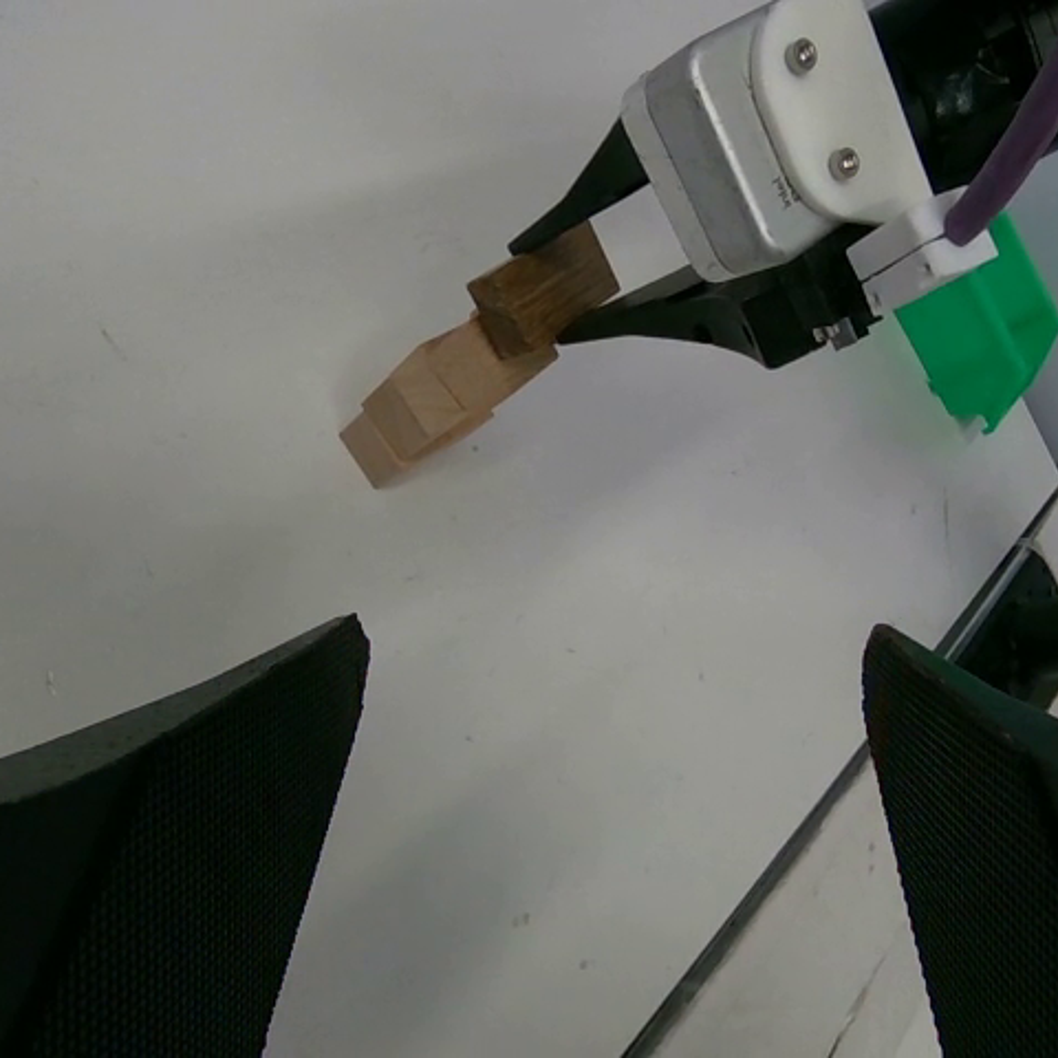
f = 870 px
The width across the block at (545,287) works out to 3cm.
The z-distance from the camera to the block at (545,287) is 30cm.
